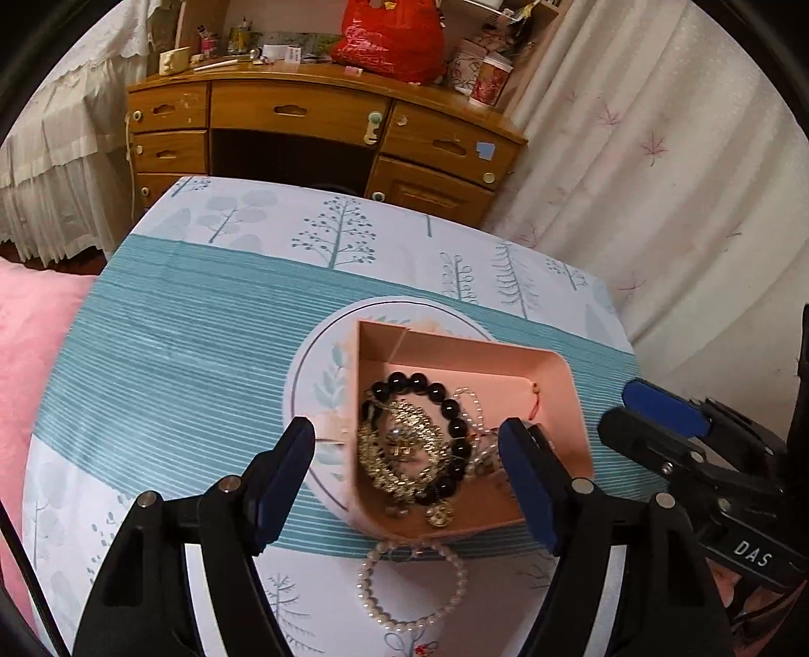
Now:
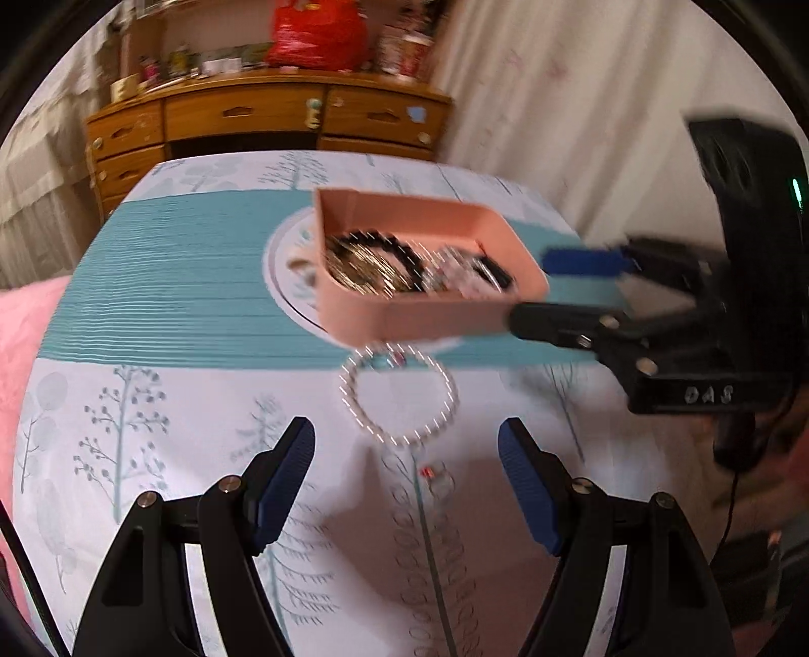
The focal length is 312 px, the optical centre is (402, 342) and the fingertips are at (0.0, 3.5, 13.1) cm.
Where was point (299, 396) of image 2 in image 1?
[315, 582]
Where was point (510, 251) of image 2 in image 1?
[565, 413]
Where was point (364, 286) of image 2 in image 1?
[396, 473]
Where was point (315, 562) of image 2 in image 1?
out of view
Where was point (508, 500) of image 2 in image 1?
out of view
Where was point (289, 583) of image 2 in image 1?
out of view
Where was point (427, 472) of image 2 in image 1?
[422, 649]
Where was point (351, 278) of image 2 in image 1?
[383, 459]
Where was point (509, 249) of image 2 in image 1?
[565, 410]
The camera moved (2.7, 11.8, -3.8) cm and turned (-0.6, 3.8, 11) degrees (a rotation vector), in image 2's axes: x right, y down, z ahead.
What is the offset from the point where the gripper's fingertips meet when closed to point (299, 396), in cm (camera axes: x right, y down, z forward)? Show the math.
Match in image 1: (315, 582)
Lens distortion: too large to triangulate
Depth by eye ≈ 17.8 cm
Right of the camera ≈ -6.2 cm
Down from the camera ≈ 3.3 cm
Offset = (right, down, depth) - fingertips = (-6.2, 3.3, 17.8) - (0.0, 3.5, 13.1) = (-6.2, -0.2, 4.7) cm
Between the fingers? no
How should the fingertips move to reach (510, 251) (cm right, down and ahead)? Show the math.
Match in image 1: (565, 413)
Lens distortion: too large to triangulate
Depth by eye ≈ 27.1 cm
Right of the camera ≈ 10.1 cm
Down from the camera ≈ -8.5 cm
Offset = (right, down, depth) - fingertips = (10.1, -8.5, 27.1) - (0.0, 3.5, 13.1) = (10.1, -12.0, 14.0) cm
Between the fingers? no
